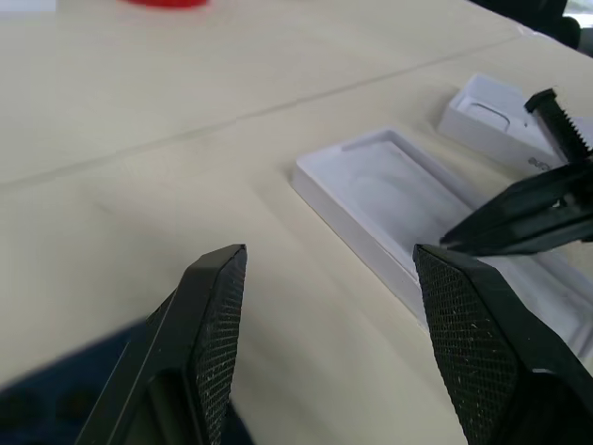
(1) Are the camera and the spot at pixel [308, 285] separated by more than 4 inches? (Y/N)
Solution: Y
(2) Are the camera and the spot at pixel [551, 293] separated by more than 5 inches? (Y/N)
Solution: Y
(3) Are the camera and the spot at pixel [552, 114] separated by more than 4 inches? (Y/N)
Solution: Y
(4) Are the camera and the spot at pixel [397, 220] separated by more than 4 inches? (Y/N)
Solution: Y
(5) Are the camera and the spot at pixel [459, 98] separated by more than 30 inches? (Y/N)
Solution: N
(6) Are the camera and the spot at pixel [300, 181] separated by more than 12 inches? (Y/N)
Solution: N
